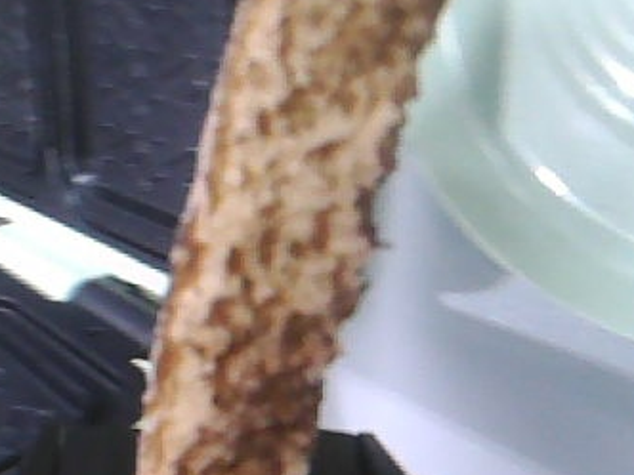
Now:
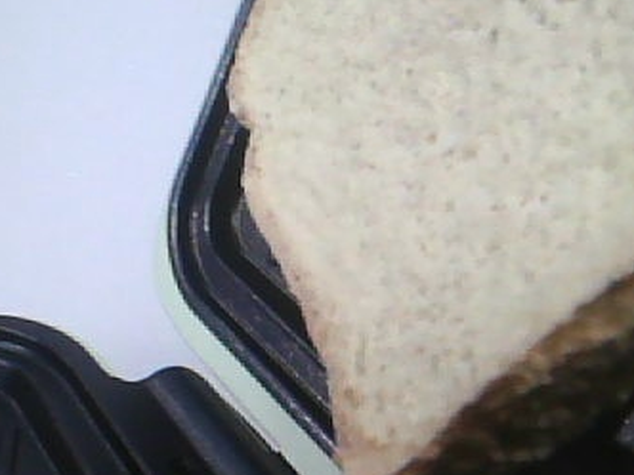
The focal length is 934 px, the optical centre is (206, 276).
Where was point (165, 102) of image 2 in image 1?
out of view
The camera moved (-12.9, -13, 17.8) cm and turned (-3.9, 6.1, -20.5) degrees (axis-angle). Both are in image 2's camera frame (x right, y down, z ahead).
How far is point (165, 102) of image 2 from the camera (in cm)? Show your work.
In image 1: out of view, so can't triangulate
Depth by eye ≈ 35.0 cm
